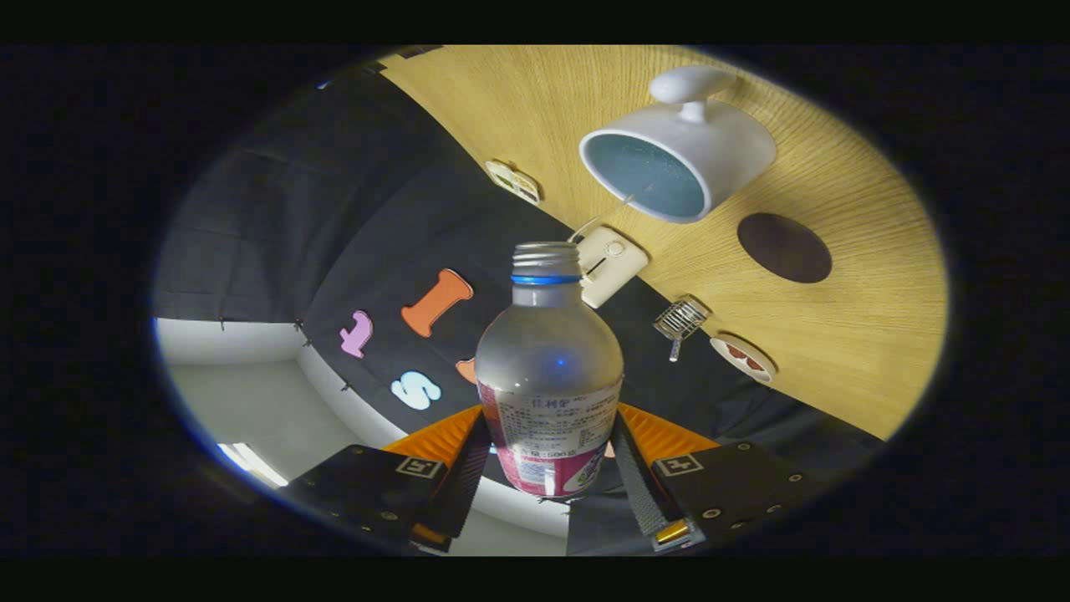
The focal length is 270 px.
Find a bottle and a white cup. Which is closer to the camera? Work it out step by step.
Bottle: at (547, 352), depth ≈ 9.6 cm
White cup: at (678, 155), depth ≈ 7.2 cm
Depths: 7.2 < 9.6
Answer: white cup
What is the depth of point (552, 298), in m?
0.105
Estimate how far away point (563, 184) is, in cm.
39.5
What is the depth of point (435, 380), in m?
0.806
